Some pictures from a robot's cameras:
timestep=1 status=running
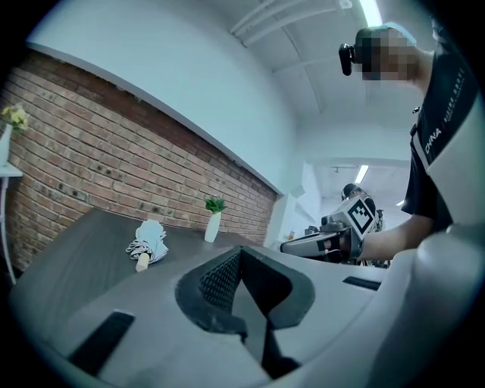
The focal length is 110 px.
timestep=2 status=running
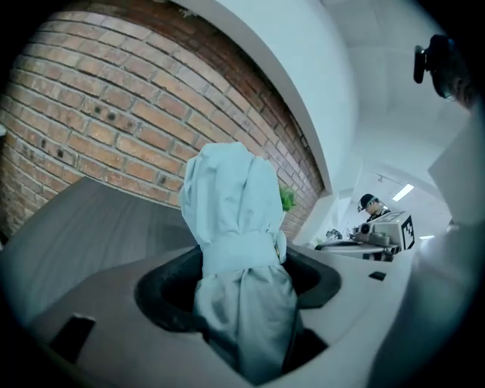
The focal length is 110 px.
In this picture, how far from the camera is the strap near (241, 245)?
95 mm
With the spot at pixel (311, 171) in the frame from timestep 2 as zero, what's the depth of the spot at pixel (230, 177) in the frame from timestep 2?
-860 mm
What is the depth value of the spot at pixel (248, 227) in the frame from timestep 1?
1350 mm
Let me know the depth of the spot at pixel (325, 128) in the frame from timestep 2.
590 mm
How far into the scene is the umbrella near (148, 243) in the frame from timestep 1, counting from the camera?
280 mm
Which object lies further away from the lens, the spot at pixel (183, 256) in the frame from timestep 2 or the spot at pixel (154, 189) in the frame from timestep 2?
the spot at pixel (154, 189) in the frame from timestep 2
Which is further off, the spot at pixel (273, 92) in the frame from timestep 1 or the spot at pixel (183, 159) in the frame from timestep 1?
the spot at pixel (273, 92) in the frame from timestep 1
